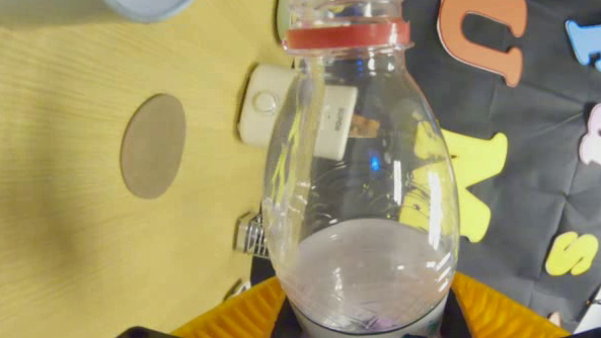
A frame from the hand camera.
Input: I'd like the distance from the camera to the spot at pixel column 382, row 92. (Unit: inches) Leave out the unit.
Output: 3
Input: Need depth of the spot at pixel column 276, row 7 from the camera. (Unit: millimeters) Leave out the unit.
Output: 463
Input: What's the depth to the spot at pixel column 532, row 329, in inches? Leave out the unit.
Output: 3
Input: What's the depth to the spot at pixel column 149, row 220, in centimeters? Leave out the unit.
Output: 32
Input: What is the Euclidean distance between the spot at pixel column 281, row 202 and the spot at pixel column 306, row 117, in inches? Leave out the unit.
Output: 1
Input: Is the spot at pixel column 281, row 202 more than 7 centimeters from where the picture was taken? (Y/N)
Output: Y
